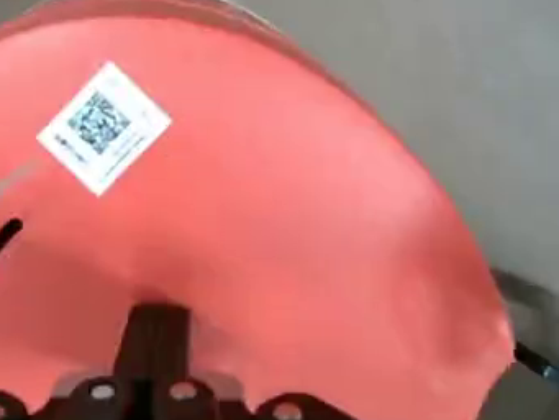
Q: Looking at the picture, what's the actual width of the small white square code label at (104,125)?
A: 1.0 inches
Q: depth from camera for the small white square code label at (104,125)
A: 5.7 inches
